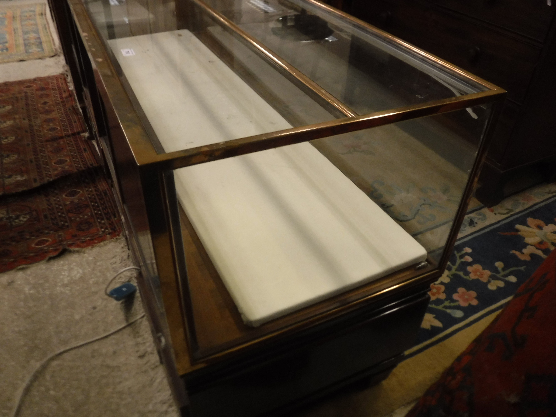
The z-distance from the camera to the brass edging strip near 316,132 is 89 cm.
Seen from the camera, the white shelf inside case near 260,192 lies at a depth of 125 cm.
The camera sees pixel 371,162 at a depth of 137 cm.
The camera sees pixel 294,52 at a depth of 126 cm.
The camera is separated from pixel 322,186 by 129 cm.
